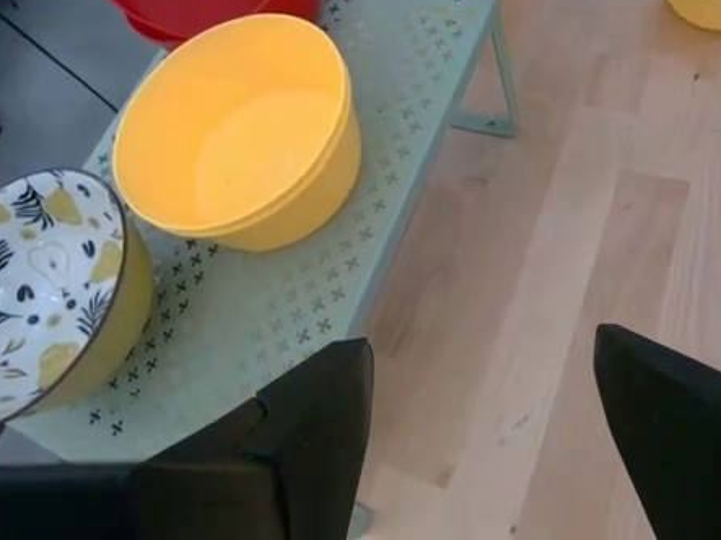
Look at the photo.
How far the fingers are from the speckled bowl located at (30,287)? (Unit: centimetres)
I'd put it at 27.1 centimetres.
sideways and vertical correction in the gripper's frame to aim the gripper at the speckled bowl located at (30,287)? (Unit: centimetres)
Shift 21.8 centimetres left and 5.3 centimetres down.
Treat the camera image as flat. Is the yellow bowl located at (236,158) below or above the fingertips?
In the camera image, the yellow bowl located at (236,158) is above the fingertips.
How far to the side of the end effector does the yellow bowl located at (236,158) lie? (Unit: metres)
That's 0.111 metres left.
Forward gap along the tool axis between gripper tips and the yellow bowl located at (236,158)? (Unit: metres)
Around 0.176 metres to go.
